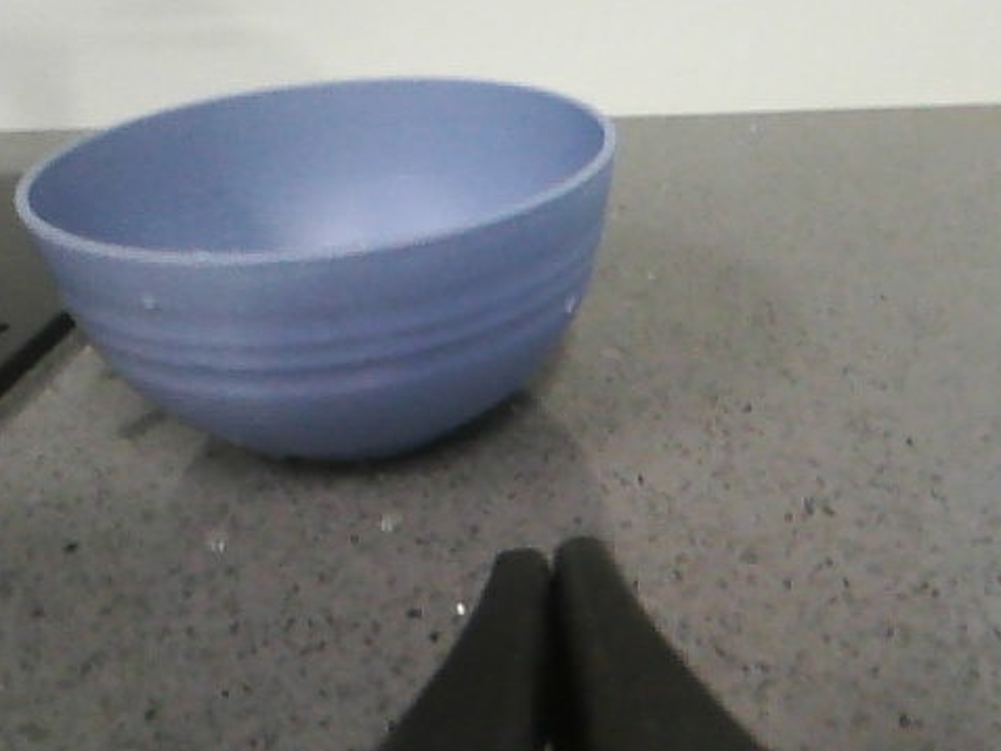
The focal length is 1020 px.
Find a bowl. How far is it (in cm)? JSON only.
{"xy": [326, 269], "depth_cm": 20.1}
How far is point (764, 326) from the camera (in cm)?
32.9
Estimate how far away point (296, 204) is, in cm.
32.8
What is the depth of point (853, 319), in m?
0.33
